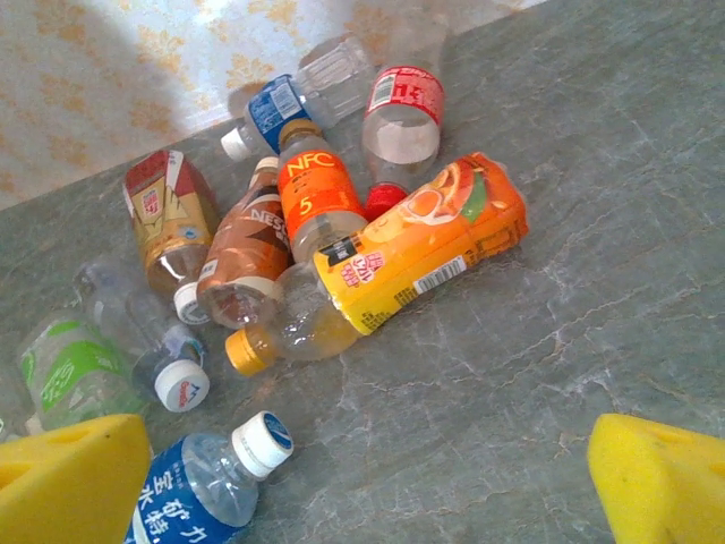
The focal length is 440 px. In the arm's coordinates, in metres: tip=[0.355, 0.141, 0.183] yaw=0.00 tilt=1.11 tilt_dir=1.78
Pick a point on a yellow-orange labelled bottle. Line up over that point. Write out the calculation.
Yellow-orange labelled bottle: pixel (414, 255)
Where the gripper would land: (500, 517)
Gap right in the picture ≈ -0.018 m
Gap up in the picture ≈ 0.129 m
Picture right, in the arm's axes = (cos(yaw), sin(yaw)) = (cos(0.00), sin(0.00)) = (1.000, 0.000)
Picture up, in the arm's axes = (-sin(yaw), cos(yaw)) = (0.000, 1.000)
Move = gap right · picture right + gap up · picture up = -0.018 · (1.000, 0.000) + 0.129 · (0.000, 1.000) = (-0.018, 0.129) m
Target = tip + move = (0.355, 0.141) + (-0.018, 0.129) = (0.337, 0.270) m
Length of the move = √((-0.018)² + 0.129²) = 0.130 m
Lined up already (within 0.02 m)? 0.130 ≥ 0.02, so no
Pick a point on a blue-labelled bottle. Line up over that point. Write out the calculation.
Blue-labelled bottle: pixel (193, 499)
Where the gripper would land: (500, 517)
Gap right in the picture ≈ -0.141 m
Gap up in the picture ≈ 0.008 m
Picture right, in the arm's axes = (cos(yaw), sin(yaw)) = (cos(0.00), sin(0.00)) = (1.000, 0.000)
Picture up, in the arm's axes = (-sin(yaw), cos(yaw)) = (0.000, 1.000)
Move = gap right · picture right + gap up · picture up = -0.141 · (1.000, 0.000) + 0.008 · (0.000, 1.000) = (-0.141, 0.008) m
Target = tip + move = (0.355, 0.141) + (-0.141, 0.008) = (0.214, 0.149) m
Length of the move = √((-0.141)² + 0.008²) = 0.141 m
Lined up already (within 0.02 m)? 0.141 ≥ 0.02, so no
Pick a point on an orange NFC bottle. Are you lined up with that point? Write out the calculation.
Orange NFC bottle: pixel (312, 193)
Where the gripper would land: (500, 517)
Gap right in the picture ≈ -0.084 m
Gap up in the picture ≈ 0.195 m
Picture right, in the arm's axes = (cos(yaw), sin(yaw)) = (cos(0.00), sin(0.00)) = (1.000, 0.000)
Picture up, in the arm's axes = (-sin(yaw), cos(yaw)) = (0.000, 1.000)
Move = gap right · picture right + gap up · picture up = -0.084 · (1.000, 0.000) + 0.195 · (0.000, 1.000) = (-0.084, 0.195) m
Target = tip + move = (0.355, 0.141) + (-0.084, 0.195) = (0.271, 0.336) m
Length of the move = √((-0.084)² + 0.195²) = 0.212 m
Lined up (within 0.02 m)? 0.212 ≥ 0.02, so no
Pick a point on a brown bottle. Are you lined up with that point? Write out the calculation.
Brown bottle: pixel (244, 249)
Where the gripper would land: (500, 517)
Gap right in the picture ≈ -0.136 m
Gap up in the picture ≈ 0.162 m
Picture right, in the arm's axes = (cos(yaw), sin(yaw)) = (cos(0.00), sin(0.00)) = (1.000, 0.000)
Picture up, in the arm's axes = (-sin(yaw), cos(yaw)) = (0.000, 1.000)
Move = gap right · picture right + gap up · picture up = -0.136 · (1.000, 0.000) + 0.162 · (0.000, 1.000) = (-0.136, 0.162) m
Target = tip + move = (0.355, 0.141) + (-0.136, 0.162) = (0.219, 0.303) m
Length of the move = √((-0.136)² + 0.162²) = 0.212 m
Lined up (within 0.02 m)? 0.212 ≥ 0.02, so no
